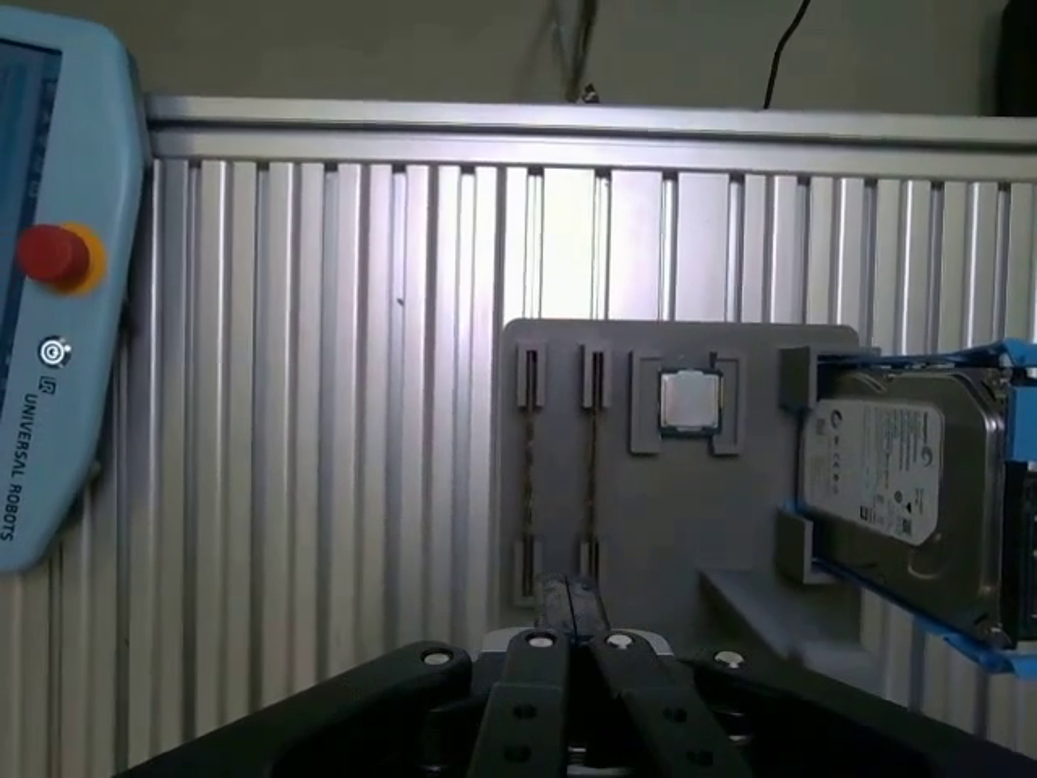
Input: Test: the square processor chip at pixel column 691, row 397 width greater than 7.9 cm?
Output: No.
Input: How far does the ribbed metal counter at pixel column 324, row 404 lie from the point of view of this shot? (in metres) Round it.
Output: About 0.37 m.
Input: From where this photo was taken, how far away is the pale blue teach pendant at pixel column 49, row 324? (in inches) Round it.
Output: About 13 in.
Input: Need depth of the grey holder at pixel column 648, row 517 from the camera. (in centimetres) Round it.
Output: About 37 cm.
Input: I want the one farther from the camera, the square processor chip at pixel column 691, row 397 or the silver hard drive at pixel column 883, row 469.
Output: The square processor chip.
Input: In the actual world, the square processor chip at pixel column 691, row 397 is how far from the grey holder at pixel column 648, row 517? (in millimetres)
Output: About 73 mm.
